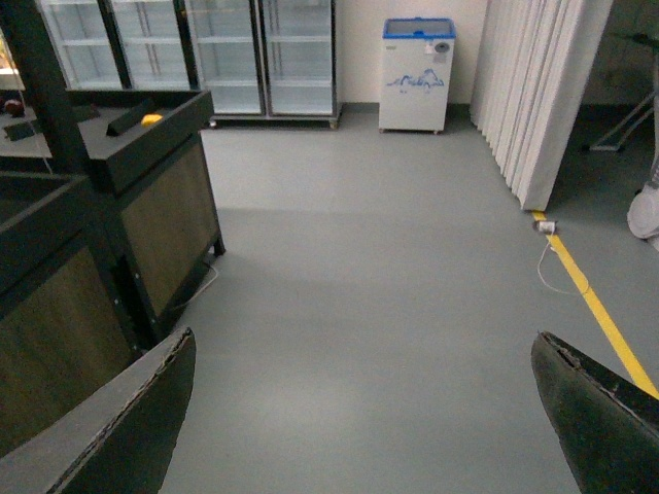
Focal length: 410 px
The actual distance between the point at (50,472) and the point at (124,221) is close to 1225mm.
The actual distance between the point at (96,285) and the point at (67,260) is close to 117mm.
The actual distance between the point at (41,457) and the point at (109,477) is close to 11mm.
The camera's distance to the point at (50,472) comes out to 58mm.
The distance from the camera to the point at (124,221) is 1151mm.
